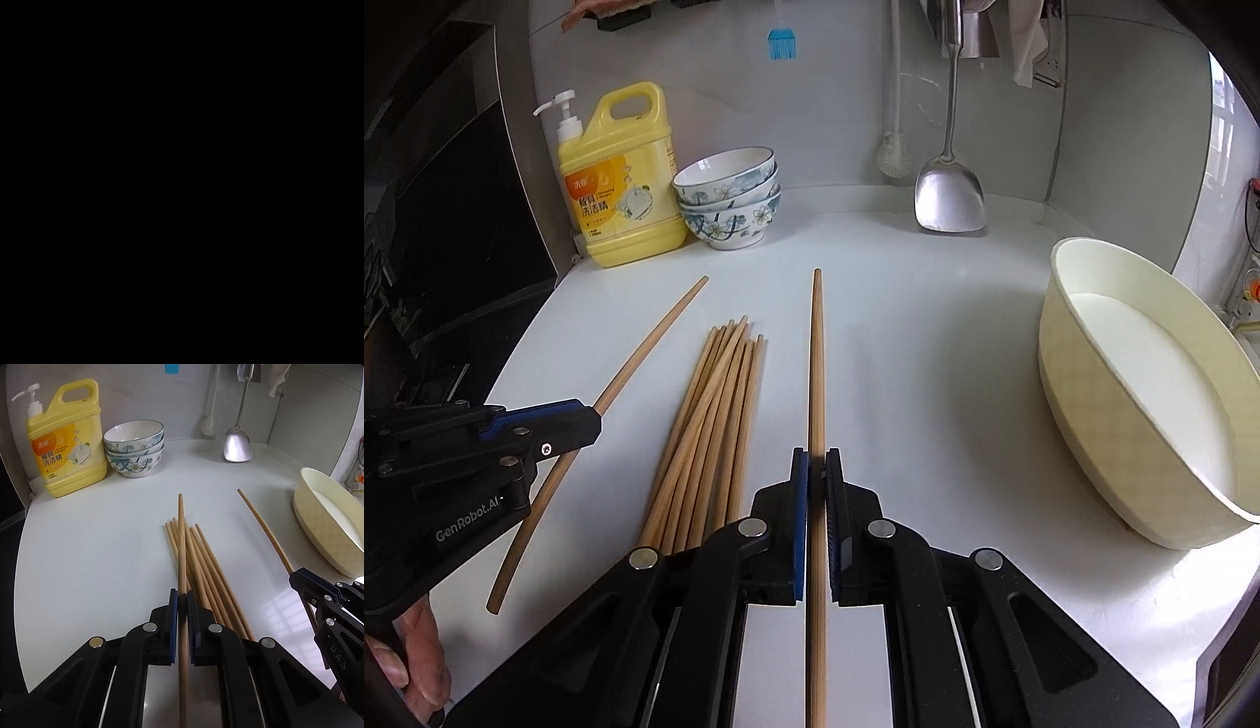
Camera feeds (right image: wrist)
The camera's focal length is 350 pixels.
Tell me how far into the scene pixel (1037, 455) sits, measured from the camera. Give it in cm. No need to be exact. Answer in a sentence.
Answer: Relative to the camera, pixel (1037, 455) sits at a depth of 18 cm.
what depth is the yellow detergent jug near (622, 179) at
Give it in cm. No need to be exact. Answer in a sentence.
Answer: The distance between the lens and the yellow detergent jug near (622, 179) is 29 cm.
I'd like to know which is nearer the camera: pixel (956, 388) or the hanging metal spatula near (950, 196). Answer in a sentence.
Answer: Comparing pixel (956, 388) and the hanging metal spatula near (950, 196), the smaller distance from the camera belongs to pixel (956, 388).
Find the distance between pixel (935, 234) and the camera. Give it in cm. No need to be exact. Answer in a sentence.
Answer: The photo places pixel (935, 234) at a depth of 39 cm.
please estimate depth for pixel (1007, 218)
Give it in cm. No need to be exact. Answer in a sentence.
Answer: The camera depth at pixel (1007, 218) is 44 cm.
